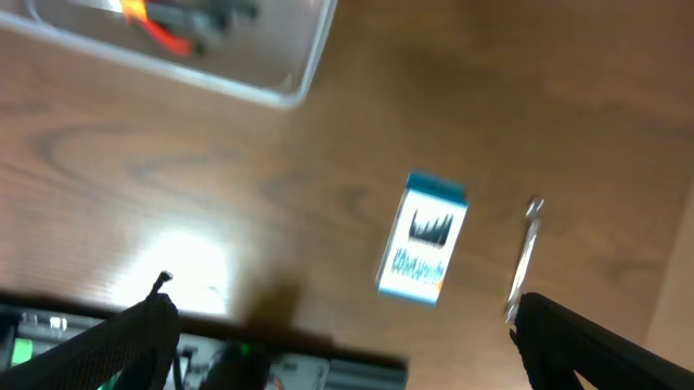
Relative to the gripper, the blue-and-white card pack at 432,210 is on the right.
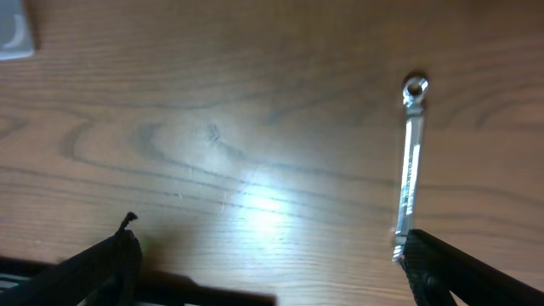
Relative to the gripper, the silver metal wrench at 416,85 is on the right.
